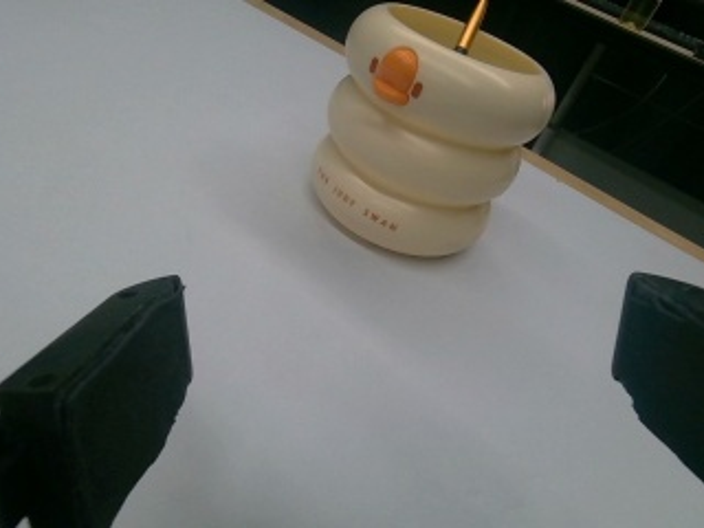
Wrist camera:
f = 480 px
The real-world distance between the spot at 86,161 and the spot at 133,100 is approximately 0.076 meters.
Of the two, the spot at 86,161 and the spot at 1,188, the farther is the spot at 86,161.
In this image, the depth of the spot at 496,425 is roughly 0.186 meters.
The scene depth at the spot at 630,100 is 1.536 meters.
As far as I can tell, the spot at 238,278 is 0.203 meters from the camera.
Seen from the camera, the spot at 133,100 lies at a depth of 0.288 meters.
The z-distance from the camera to the spot at 555,126 is 1.622 meters.
Taking depth into account, the spot at 496,425 and the spot at 555,126 are 1.661 meters apart.
